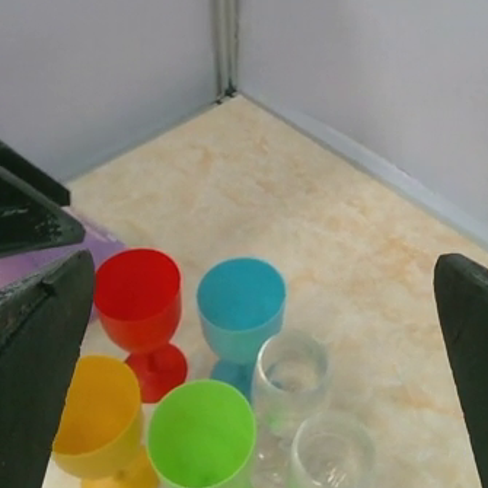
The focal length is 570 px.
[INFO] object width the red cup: 6.6cm
